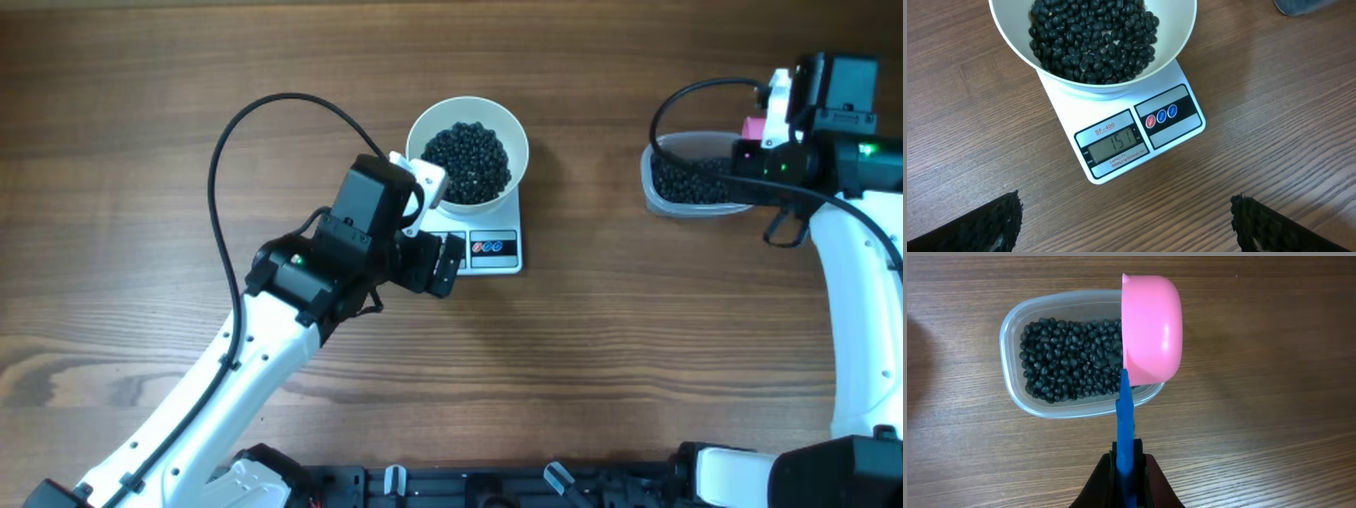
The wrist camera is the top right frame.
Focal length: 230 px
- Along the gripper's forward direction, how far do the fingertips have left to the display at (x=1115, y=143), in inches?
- around 5.9 in
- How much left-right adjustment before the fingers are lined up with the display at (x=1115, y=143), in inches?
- left 0.7 in
